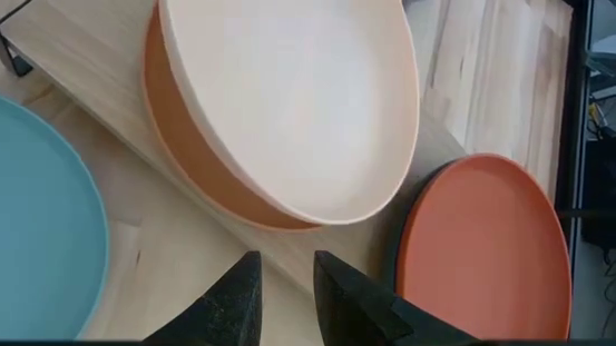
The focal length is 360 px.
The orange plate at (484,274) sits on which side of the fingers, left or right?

Right, as far as I can tell.

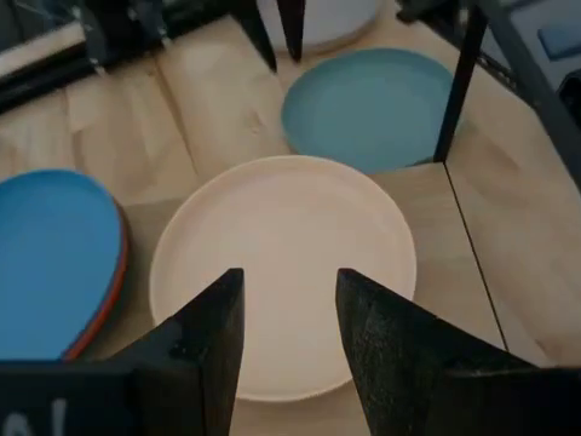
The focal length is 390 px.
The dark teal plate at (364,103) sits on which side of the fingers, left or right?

Right, as far as I can tell.

